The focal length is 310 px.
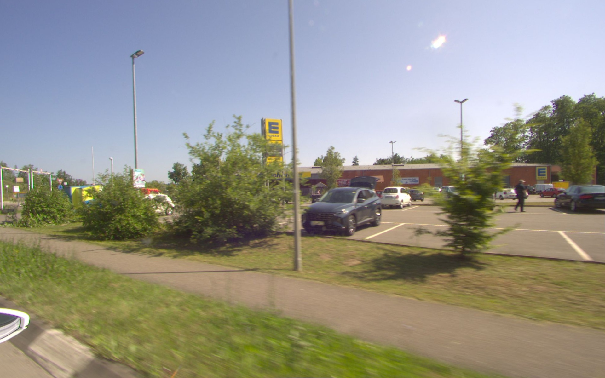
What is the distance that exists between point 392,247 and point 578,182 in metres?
22.3

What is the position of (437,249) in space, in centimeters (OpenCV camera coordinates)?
(358, 141, 824)

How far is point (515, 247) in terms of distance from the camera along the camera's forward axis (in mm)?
8622

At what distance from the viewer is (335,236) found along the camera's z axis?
35.5 feet

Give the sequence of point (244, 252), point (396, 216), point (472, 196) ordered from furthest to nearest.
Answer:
point (396, 216)
point (244, 252)
point (472, 196)

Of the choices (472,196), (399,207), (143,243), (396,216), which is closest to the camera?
(472,196)

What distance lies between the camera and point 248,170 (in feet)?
33.5

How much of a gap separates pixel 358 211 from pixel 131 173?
35.9ft

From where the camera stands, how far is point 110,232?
40.0 feet

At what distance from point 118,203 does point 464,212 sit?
42.1 feet

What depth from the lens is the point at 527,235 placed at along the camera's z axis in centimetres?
1038

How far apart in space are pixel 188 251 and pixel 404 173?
5718 cm

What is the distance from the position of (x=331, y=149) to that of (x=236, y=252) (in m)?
17.6

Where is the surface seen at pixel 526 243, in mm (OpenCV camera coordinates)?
(6547, 1387, 9052)

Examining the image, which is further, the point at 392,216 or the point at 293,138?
the point at 392,216

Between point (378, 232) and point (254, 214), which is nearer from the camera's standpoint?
point (254, 214)

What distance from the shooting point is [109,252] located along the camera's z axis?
9110 mm

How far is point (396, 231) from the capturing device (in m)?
11.7

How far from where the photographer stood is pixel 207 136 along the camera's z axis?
34.1ft

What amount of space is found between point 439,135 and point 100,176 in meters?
13.8

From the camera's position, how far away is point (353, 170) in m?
62.0

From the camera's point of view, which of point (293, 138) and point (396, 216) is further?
point (396, 216)

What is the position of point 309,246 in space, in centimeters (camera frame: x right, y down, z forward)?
(21, 148, 920)
